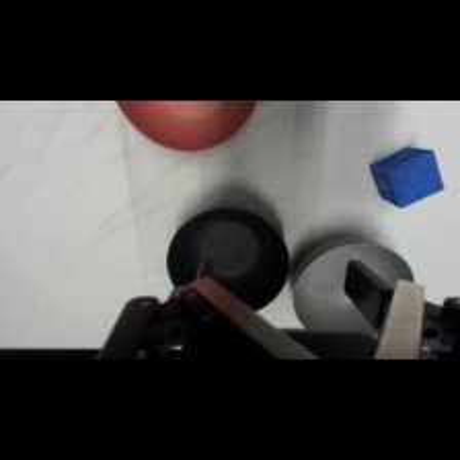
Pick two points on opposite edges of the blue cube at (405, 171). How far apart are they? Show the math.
Real size ≈ 6.7 cm
Edge pixels: (398, 153), (418, 200)
Size in the image = √((418 − 398)² + (200 − 153)²) = 51 px
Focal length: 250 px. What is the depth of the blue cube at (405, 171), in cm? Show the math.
Depth = focal length × real size ÷ size in the image = 250 × 6.7 ÷ 51 = 32.8 cm
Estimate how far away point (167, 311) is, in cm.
10.2
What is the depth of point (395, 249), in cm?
39.8
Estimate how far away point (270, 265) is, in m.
0.387
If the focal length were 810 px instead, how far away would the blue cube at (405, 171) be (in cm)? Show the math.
Depth = focal length × real size ÷ size in the image = 810 × 6.7 ÷ 51 = 106.4 cm
